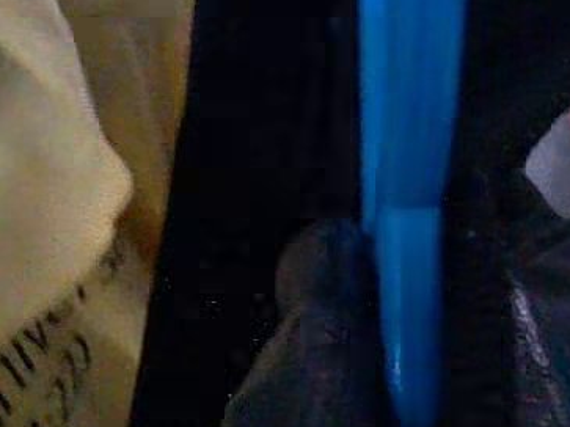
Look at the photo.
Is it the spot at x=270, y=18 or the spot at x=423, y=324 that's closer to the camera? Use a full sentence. Depth-wise, of the spot at x=270, y=18 and the spot at x=423, y=324, the nearer is the spot at x=423, y=324.
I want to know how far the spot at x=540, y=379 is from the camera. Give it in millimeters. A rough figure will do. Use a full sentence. In camera coordinates, the spot at x=540, y=379 has a depth of 59 mm.
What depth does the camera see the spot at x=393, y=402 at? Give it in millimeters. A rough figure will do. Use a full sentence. The spot at x=393, y=402 sits 65 mm from the camera.
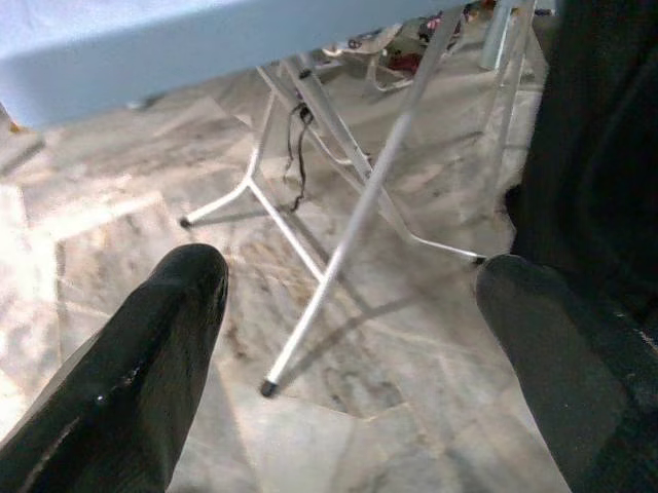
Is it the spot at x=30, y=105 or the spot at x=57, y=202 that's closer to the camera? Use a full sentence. Depth-wise, of the spot at x=30, y=105 and the spot at x=57, y=202, the nearer is the spot at x=30, y=105.
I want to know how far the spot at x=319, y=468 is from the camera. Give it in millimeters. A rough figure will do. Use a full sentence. In camera coordinates, the spot at x=319, y=468 has a depth of 734 mm.
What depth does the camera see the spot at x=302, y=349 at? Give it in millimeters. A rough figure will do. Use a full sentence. The spot at x=302, y=349 sits 879 mm from the camera.
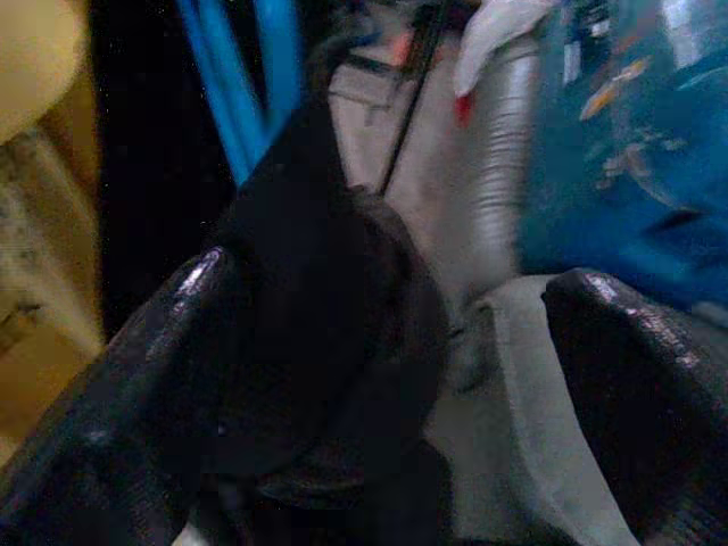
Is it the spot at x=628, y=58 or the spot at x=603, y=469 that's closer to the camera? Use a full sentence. Depth-wise, of the spot at x=628, y=58 and the spot at x=603, y=469, the nearer is the spot at x=603, y=469.
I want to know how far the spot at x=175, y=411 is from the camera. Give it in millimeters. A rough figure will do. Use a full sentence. In camera coordinates, the spot at x=175, y=411 has a depth of 65 mm.
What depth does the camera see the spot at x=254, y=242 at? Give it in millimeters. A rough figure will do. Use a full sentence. The spot at x=254, y=242 sits 94 mm from the camera.
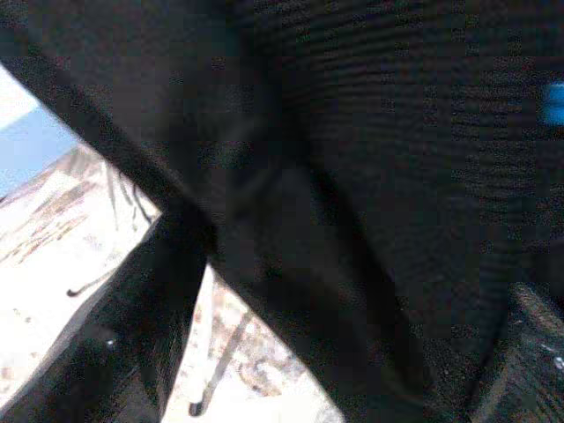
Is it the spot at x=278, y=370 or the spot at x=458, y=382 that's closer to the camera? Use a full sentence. Depth-wise, of the spot at x=278, y=370 and the spot at x=458, y=382, the nearer is the spot at x=458, y=382.
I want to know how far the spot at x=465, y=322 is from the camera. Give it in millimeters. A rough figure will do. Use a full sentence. In camera coordinates, the spot at x=465, y=322 has a depth of 70 mm.
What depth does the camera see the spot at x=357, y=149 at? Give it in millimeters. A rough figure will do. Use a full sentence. The spot at x=357, y=149 sits 69 mm from the camera.
